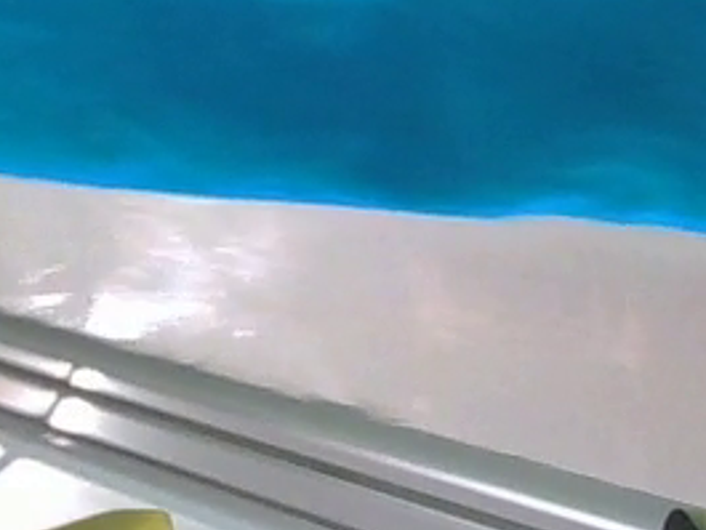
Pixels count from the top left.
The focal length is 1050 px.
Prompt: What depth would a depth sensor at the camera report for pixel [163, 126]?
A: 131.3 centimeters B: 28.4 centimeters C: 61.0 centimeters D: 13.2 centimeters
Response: D

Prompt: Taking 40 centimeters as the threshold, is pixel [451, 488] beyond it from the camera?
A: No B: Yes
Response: A

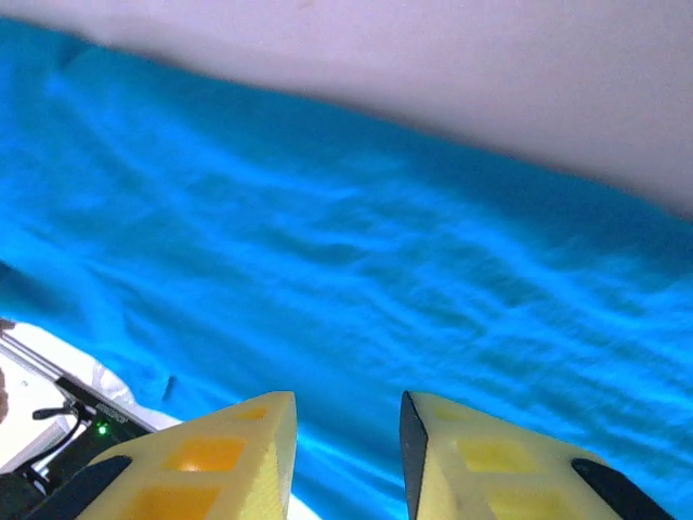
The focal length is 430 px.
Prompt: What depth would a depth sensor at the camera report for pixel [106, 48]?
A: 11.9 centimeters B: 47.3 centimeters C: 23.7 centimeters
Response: A

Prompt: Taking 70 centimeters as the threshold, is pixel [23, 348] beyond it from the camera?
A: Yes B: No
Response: B

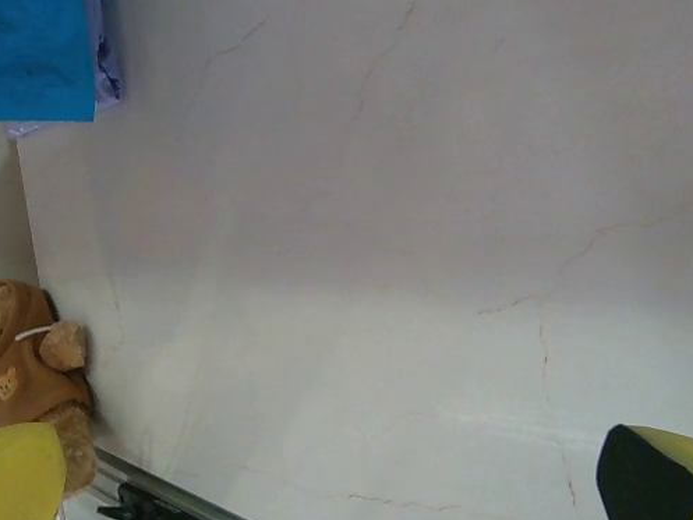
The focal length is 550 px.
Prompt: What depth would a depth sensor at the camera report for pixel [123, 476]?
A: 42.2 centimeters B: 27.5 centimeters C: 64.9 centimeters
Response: C

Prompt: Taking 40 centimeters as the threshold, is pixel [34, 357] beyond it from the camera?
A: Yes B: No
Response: A

